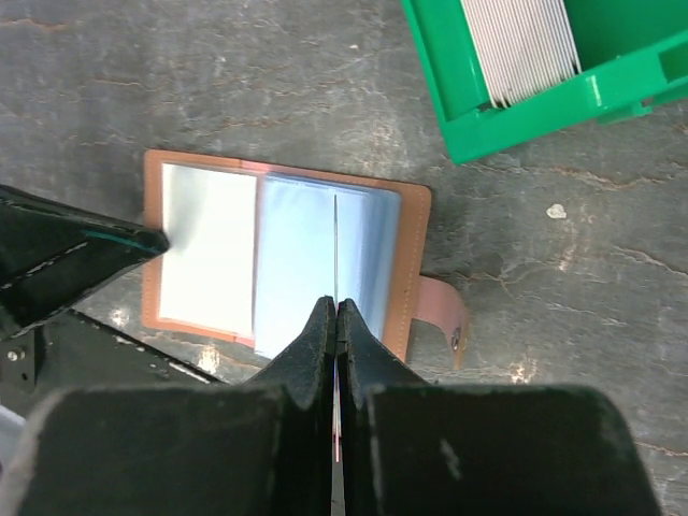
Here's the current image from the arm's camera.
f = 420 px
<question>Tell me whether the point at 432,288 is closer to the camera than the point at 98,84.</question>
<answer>yes</answer>
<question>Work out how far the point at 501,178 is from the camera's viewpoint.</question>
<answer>17.7cm</answer>
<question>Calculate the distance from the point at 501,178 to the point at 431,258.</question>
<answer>4.6cm</answer>
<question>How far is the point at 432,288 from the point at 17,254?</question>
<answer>19.5cm</answer>
